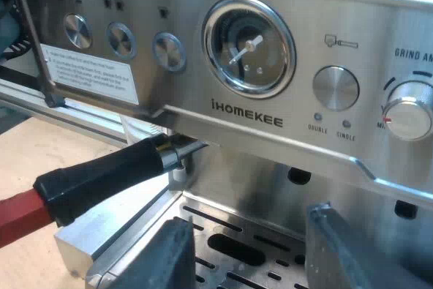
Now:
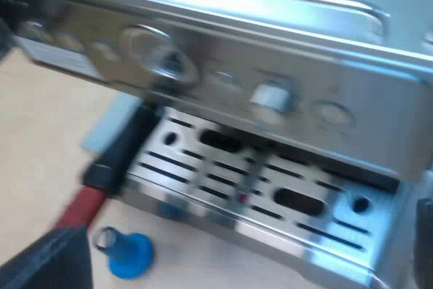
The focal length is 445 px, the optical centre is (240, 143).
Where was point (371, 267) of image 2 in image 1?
out of view
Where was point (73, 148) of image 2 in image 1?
[42, 247]
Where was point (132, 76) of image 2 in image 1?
[187, 94]
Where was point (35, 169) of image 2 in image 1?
out of view
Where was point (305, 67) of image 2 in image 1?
out of view
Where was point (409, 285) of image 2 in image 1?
out of view
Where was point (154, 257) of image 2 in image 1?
out of view
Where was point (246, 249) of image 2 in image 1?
out of view
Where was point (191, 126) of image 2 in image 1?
[203, 229]
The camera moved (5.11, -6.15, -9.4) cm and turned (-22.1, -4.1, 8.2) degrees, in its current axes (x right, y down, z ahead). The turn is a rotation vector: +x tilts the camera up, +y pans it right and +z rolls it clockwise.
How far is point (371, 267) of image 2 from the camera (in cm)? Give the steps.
Same point in image 1: out of view, so can't triangulate
Depth by eye ≈ 39.1 cm
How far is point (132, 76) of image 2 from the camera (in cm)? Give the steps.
Same point in image 1: (187, 94)
Lens distortion: small
Without the rotation = (187, 94) rotated by (22.1, 4.1, -8.2) degrees = (194, -89)
Disparity in y = -89 - 76 = -165 px
Pixels from centre = -89 - 143 = -232 px
Depth = (focal length · move down - pixels from centre · move ahead) / disparity = (445 · (-6.15) - (-232) · (-9.4)) / (-165) = (-2736.75 - 2180.8) / (-165) = -4917.55 / (-165) = 29.8 cm
